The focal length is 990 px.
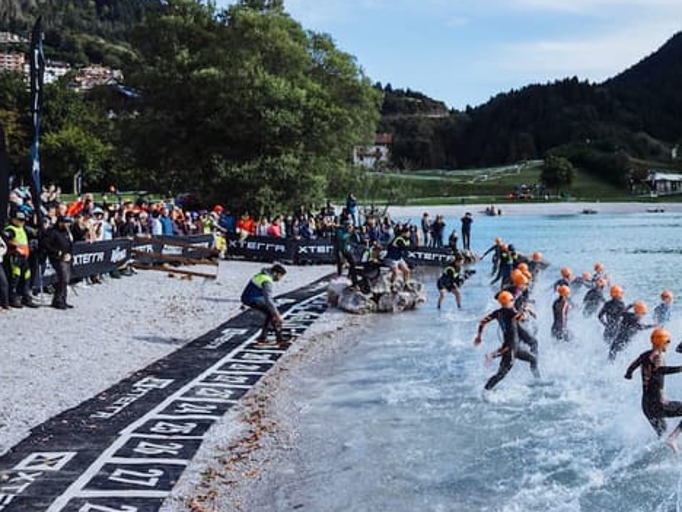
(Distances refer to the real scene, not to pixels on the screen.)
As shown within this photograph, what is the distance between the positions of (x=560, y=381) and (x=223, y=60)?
38.0 metres

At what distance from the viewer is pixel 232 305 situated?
31095 mm

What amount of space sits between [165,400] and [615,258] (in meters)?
55.5

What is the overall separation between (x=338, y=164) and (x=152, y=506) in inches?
1837

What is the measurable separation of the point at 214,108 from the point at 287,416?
36756 mm

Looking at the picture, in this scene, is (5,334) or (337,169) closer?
(5,334)

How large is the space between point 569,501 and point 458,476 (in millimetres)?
1725

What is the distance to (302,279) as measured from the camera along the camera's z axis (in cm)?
4232

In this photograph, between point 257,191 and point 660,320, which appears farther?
point 257,191

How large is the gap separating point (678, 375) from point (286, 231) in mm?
31174

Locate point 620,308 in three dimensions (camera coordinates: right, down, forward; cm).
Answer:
(624, 119, 2172)

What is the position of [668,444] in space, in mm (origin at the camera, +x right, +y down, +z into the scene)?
(5014, 2874, 15002)

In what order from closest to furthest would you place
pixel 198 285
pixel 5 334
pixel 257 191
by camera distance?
pixel 5 334, pixel 198 285, pixel 257 191

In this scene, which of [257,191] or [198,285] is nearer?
[198,285]

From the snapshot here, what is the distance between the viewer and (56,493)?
41.2 feet

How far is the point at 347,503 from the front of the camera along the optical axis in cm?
1302

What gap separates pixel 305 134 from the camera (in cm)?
5294

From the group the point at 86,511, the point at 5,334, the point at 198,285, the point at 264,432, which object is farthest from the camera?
the point at 198,285

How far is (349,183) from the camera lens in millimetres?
62820

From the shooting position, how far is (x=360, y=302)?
3360cm

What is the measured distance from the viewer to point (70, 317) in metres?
25.6

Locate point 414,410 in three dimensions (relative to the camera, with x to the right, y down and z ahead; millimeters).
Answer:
(1400, 2793, 18520)

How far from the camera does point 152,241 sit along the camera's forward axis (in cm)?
3787
